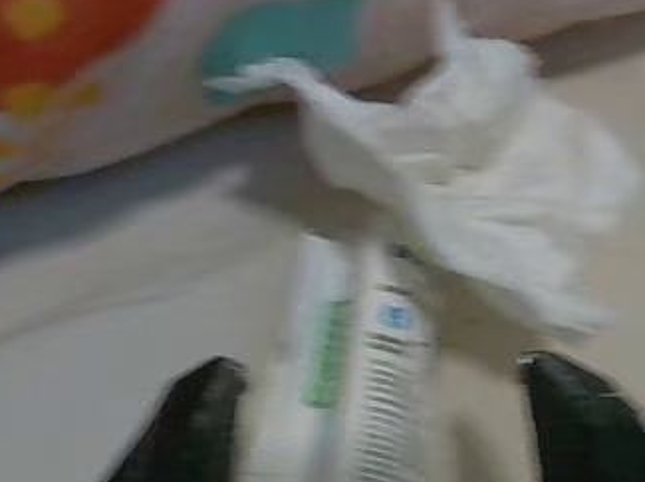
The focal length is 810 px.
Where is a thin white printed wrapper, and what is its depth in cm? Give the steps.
Position in the image: (499, 177)
Opposite edges: (403, 225), (532, 57)
Span in pixels = sqrt((532 - 403)^2 + (225 - 57)^2) = 212 px
Actual span ≈ 4.8 cm
Depth = focal length * actual span / span in pixels = 810 * 4.8 / 212 = 18.3 cm
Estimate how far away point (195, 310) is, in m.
0.18
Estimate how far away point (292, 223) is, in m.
0.19
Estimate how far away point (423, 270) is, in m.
0.18
